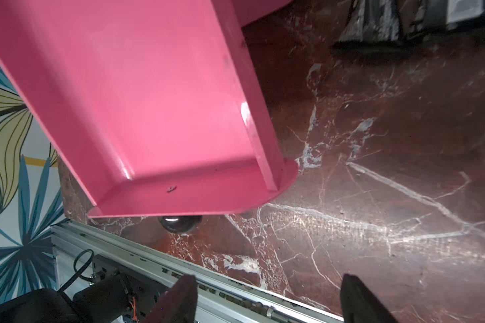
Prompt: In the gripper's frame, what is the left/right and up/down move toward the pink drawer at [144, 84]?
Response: Left 3.3in; up 2.5in.

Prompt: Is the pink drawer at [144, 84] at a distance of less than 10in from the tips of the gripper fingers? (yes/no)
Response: Yes.

